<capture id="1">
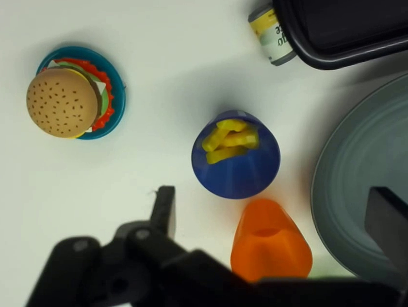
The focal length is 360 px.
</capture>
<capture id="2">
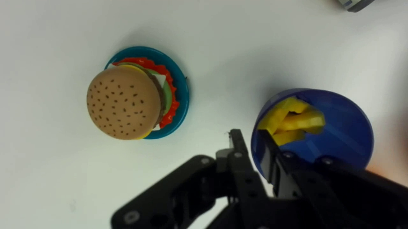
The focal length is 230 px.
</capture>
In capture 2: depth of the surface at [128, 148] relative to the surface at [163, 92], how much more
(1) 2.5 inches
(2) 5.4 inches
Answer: 1
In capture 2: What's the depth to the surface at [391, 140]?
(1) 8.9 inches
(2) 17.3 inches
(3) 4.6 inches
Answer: 1
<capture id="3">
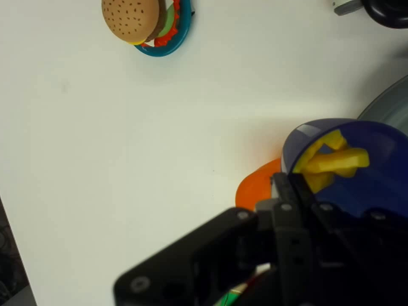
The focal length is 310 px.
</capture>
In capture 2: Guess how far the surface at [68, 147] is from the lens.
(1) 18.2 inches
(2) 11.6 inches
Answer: 2
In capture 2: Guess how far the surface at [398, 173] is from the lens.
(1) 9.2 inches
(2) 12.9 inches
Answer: 1
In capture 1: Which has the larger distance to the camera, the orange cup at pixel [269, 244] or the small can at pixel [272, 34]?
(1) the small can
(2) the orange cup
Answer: 2
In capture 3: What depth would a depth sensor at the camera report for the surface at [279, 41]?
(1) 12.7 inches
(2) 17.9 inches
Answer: 1
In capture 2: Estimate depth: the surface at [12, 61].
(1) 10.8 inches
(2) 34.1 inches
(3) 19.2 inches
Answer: 1
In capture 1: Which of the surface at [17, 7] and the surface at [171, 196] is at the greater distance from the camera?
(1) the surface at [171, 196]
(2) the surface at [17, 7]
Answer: 2
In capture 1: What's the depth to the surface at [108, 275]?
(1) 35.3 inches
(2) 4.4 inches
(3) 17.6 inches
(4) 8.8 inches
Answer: 2
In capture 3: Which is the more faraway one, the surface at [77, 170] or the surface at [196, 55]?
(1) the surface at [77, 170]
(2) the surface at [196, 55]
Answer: 1
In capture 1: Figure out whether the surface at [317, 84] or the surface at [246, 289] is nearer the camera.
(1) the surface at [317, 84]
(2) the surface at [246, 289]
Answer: 2
